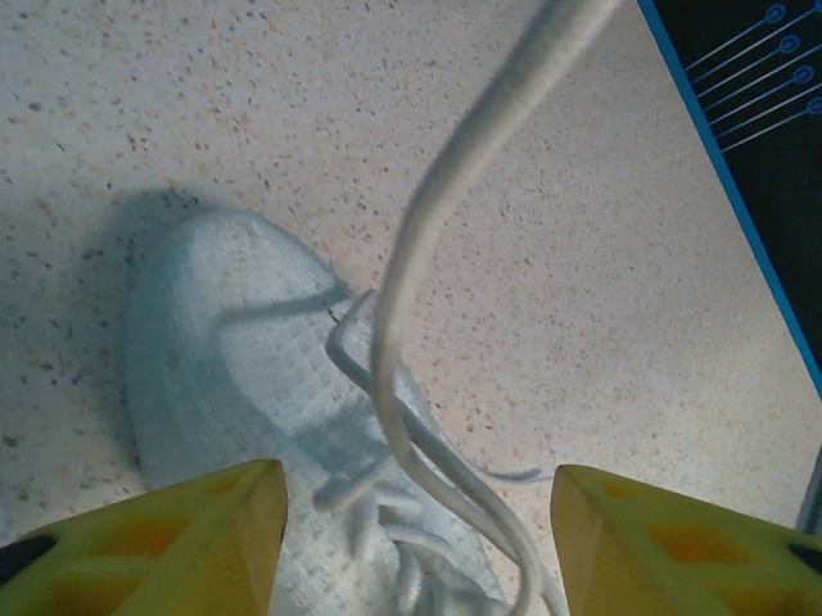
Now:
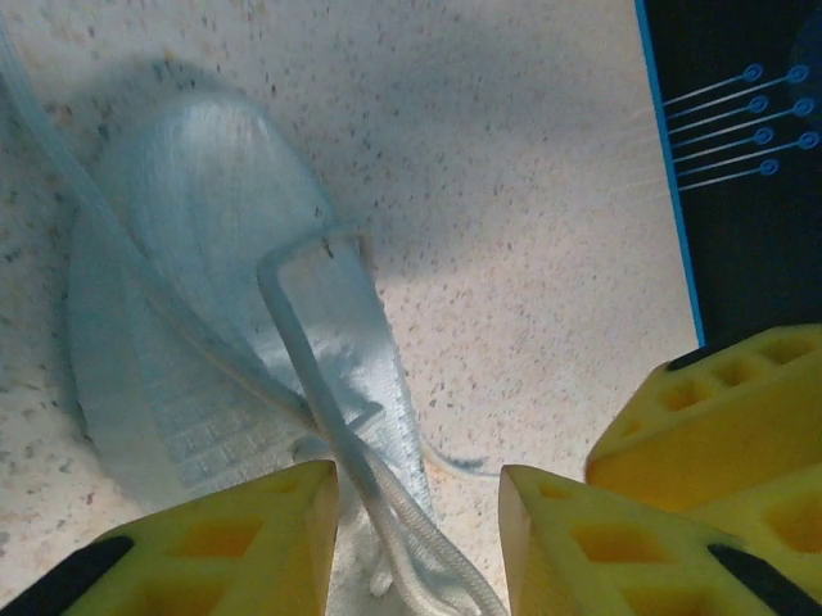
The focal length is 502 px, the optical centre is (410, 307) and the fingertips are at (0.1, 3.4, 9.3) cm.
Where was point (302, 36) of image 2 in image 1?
[284, 129]
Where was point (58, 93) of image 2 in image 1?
[91, 242]
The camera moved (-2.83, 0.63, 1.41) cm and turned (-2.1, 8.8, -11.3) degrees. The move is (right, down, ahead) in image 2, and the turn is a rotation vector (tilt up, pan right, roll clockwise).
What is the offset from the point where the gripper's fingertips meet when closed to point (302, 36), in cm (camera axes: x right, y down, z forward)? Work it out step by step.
Same point in image 1: (284, 129)
Lens distortion: small
With the camera's turn undone = (284, 129) rotated by (2.1, -8.8, 11.3) degrees = (239, 68)
Disparity in x = 239 - 302 = -63 px
Pixels from centre = 239 - 410 = -171 px
Depth = (focal length * move right - pixels from centre * move ahead) / disparity = (502 * (-2.83) - (-171) * 1.41) / (-63) = (-1420.66 - (-241.11)) / (-63) = -1179.55 / (-63) = 18.7 cm
Right of the camera = (x - centre x) * depth / focal length = (302 - 410) * 18.7 / 502 = -4.0 cm
Down from the camera = (y - centre y) * depth / focal length = (36 - 307) * 18.7 / 502 = -10.1 cm
From the fingertips = (right, down, depth) - fingertips = (-4.0, -10.1, 18.7) - (0.1, 3.4, 9.3) = (-4.1, -13.5, 9.4) cm
Would closing now pinch that exact spot? no
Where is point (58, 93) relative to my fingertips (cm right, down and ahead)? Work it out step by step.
Same point in image 1: (91, 242)
Lens distortion: small
With the camera's turn undone = (91, 242) rotated by (2.1, -8.8, 11.3) degrees = (-8, 137)
Disparity in x = -8 - 58 = -66 px
Pixels from centre = -8 - 410 = -418 px
Depth = (focal length * move right - pixels from centre * move ahead) / disparity = (502 * (-2.83) - (-418) * 1.41) / (-66) = (-1420.66 - (-589.38)) / (-66) = -831.28 / (-66) = 12.6 cm
Right of the camera ≈ -9.0 cm
Down from the camera ≈ -5.5 cm
From the fingertips = (right, down, depth) - fingertips = (-9.0, -5.5, 12.6) - (0.1, 3.4, 9.3) = (-9.1, -8.9, 3.3) cm
Would closing now pinch that exact spot? no
